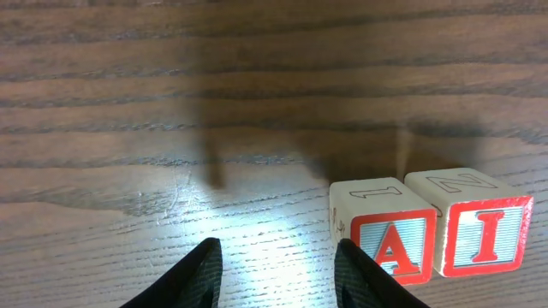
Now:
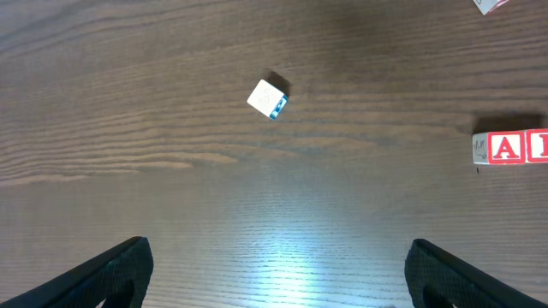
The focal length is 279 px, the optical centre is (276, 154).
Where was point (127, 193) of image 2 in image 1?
out of view
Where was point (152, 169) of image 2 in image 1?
out of view
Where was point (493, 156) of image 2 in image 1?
hidden
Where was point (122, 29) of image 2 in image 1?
out of view
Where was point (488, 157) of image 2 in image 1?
hidden
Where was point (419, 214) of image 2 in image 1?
out of view
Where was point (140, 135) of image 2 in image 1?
out of view
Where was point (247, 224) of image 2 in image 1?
out of view
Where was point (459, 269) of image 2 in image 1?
on the gripper
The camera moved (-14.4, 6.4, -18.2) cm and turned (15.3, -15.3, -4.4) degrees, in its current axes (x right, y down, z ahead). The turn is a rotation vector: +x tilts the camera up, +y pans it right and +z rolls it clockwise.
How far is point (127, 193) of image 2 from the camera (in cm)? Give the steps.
Match in image 1: out of view, so can't triangulate
Estimated depth ≈ 36.9 cm
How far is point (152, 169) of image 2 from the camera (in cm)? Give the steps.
Match in image 1: out of view, so can't triangulate
Estimated depth ≈ 36.1 cm
